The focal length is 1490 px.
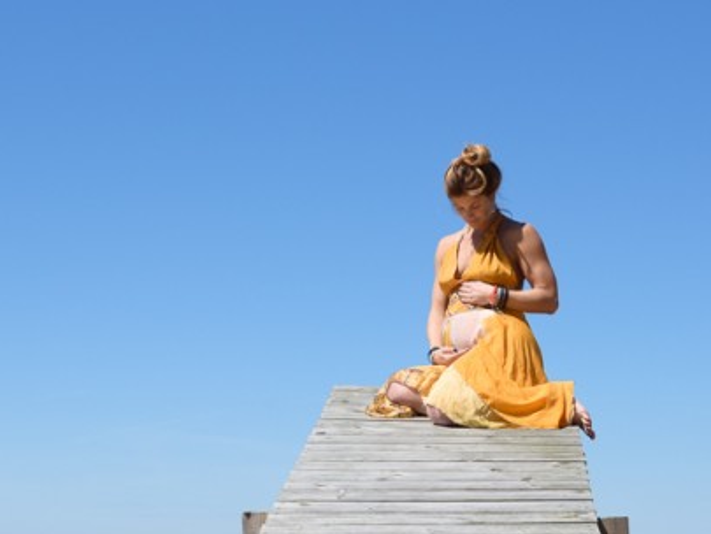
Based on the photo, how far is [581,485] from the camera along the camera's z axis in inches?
338

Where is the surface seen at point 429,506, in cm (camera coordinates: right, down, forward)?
(40, 132, 816)

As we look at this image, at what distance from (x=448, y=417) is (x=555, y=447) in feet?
2.96

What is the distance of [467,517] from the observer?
26.2 feet

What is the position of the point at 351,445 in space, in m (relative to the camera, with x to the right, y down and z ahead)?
(-0.02, 1.15, 9.56)

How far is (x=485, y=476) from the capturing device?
28.6ft

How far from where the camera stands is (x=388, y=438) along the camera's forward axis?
9.71 meters

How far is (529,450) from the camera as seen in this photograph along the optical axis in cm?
929

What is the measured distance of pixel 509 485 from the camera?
28.0 ft

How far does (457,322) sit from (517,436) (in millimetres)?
1066

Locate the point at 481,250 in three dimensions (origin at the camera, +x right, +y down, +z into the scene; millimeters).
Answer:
(872, -106, 10451)

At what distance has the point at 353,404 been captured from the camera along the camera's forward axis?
1105 cm

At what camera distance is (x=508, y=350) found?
10.1 m

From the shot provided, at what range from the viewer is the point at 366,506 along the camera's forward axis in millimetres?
8193
